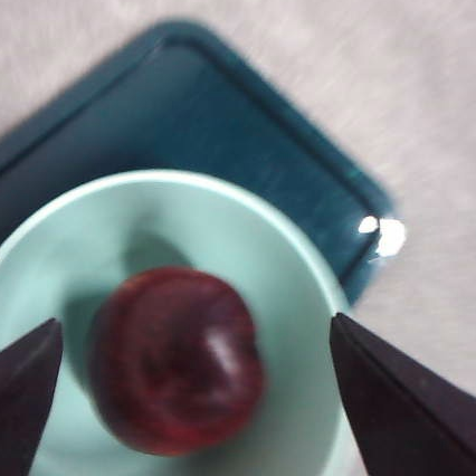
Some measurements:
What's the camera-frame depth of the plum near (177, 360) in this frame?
That's 15.7 cm.
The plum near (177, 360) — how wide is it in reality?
Around 5.6 cm across.
